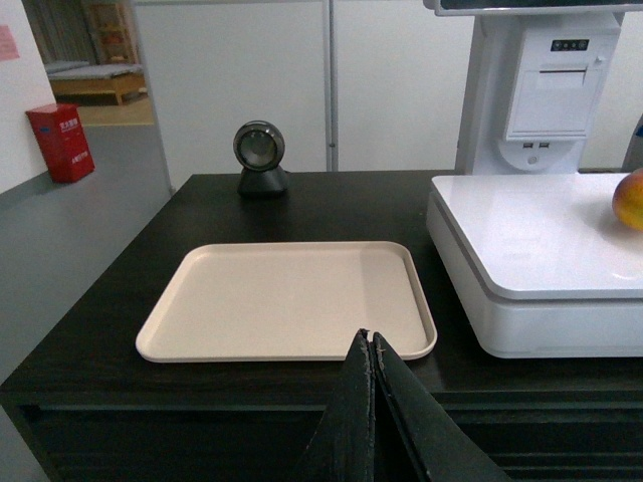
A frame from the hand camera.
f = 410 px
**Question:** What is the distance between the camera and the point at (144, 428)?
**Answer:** approximately 38.2 centimeters

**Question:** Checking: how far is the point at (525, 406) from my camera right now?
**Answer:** approximately 36.2 centimeters

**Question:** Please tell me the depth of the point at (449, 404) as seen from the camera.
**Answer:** approximately 35.8 centimeters

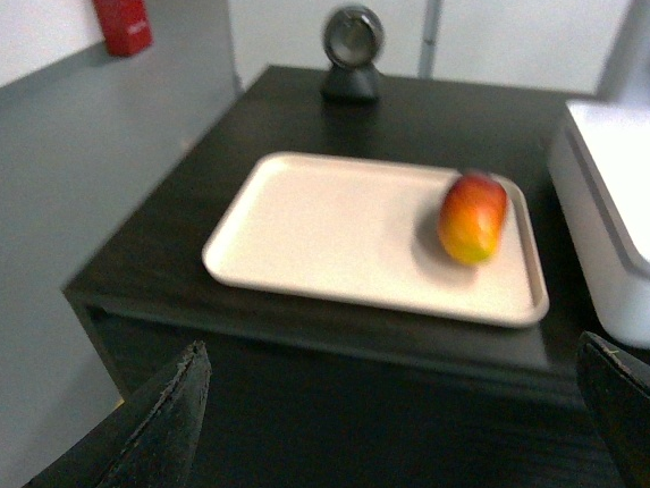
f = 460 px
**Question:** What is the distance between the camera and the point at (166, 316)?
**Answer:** approximately 39.6 centimeters

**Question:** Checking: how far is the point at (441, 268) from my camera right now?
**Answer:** approximately 41.9 centimeters

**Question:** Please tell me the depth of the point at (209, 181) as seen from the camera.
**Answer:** approximately 54.4 centimeters

